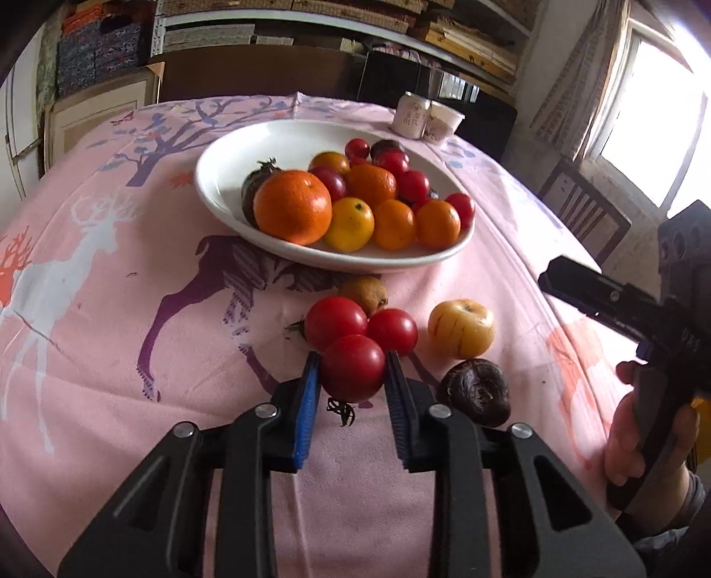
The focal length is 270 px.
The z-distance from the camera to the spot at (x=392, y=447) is 0.119 meters.
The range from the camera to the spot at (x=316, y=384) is 0.104 meters.
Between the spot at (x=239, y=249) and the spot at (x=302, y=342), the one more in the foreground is the spot at (x=302, y=342).
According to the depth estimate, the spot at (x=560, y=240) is 0.347 meters from the camera.
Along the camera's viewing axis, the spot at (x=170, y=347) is 0.124 meters out.
